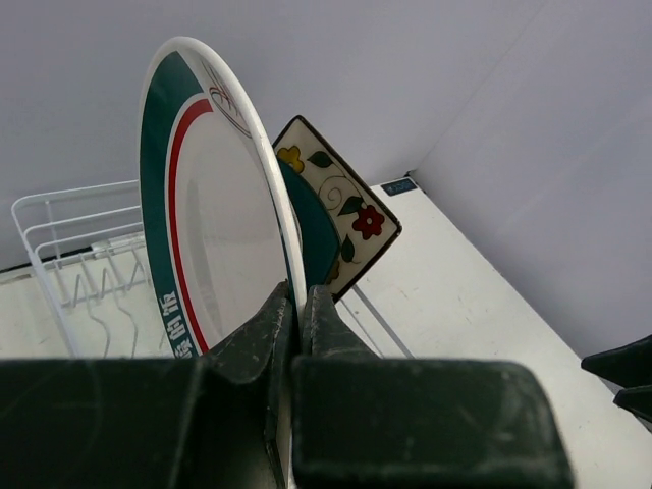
Given point (x=425, y=329) and point (x=470, y=187), return the one farther from the camera. Tell me briefly.
Point (x=470, y=187), I'd say.
I wonder if point (x=23, y=38) is further away from the camera than point (x=536, y=78). Yes or no?
no
Depth check: is point (x=390, y=337) in front of point (x=219, y=76) from the camera's point of view? Yes or no?
no
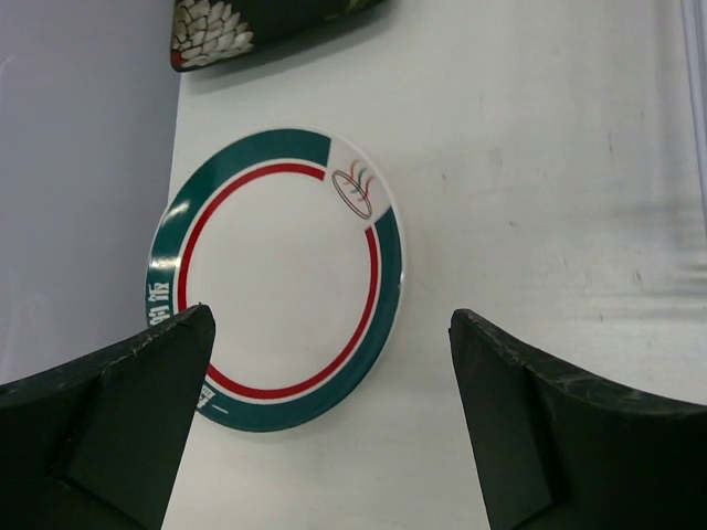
Given point (x=35, y=120) and point (x=509, y=477), return the one farther from the camera. Tell me briefly.
Point (x=35, y=120), I'd say.
I wonder if point (x=345, y=428) is further away from the camera than point (x=314, y=38). Yes or no?
no
Depth check: is point (x=72, y=276) in front of point (x=169, y=473) from the camera's point of view? Yes or no?
no
